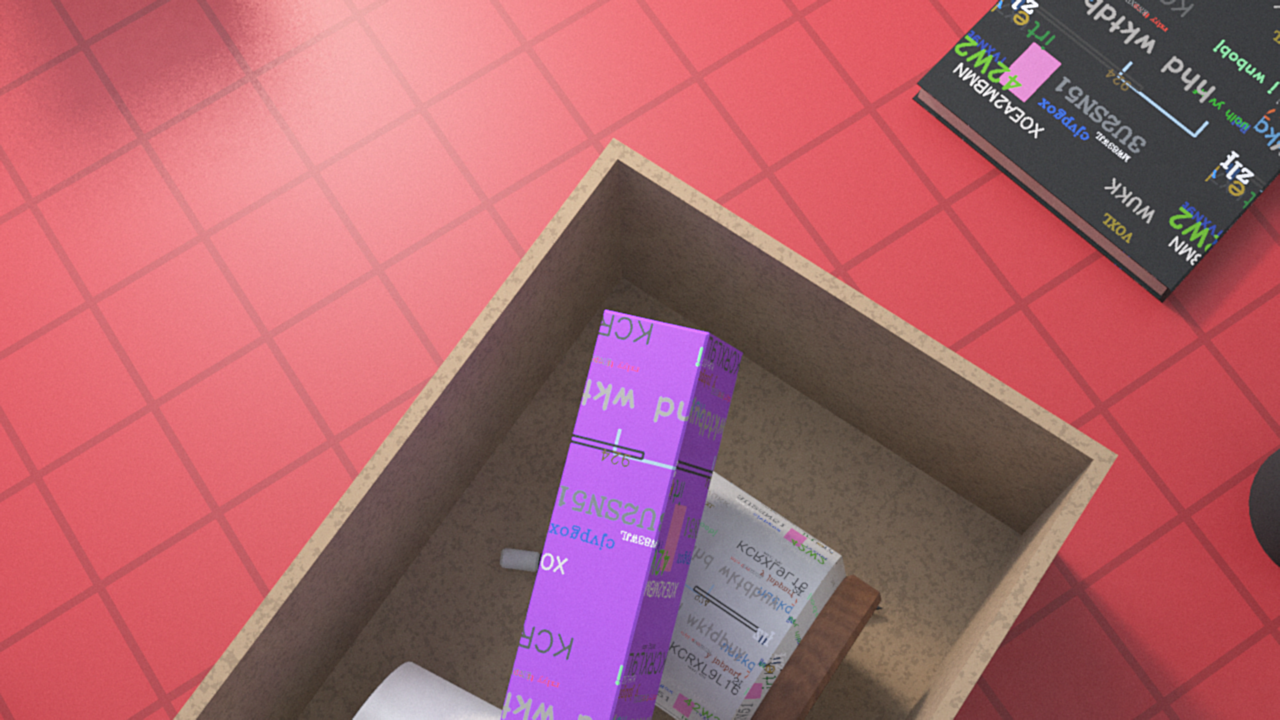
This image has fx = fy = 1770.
Tell me: the spot at pixel <300, 66> or the spot at pixel <572, 679>, which is nearer the camera?
=> The spot at pixel <572, 679>.
between the spot at pixel <521, 608> and the spot at pixel <281, 617> which is further from camera
=> The spot at pixel <521, 608>.
Depth estimate for the spot at pixel <1199, 74>, please. Measure in centimeters.
=> ~73.5 centimetres.
Say the depth of the spot at pixel <486, 361>. Measure in centimeters.
=> ~61.2 centimetres.
If I'm looking through this camera, how far away is the spot at pixel <406, 438>, in centimeters?
=> ~58.0 centimetres.
Compute the norm of the vector from the spot at pixel <486, 361> to the spot at pixel <406, 438>. Measure in centimeters.
=> ~4.7 centimetres.
Distance, the spot at pixel <281, 617> to the spot at pixel <521, 608>, in centimeters?
=> ~13.0 centimetres.
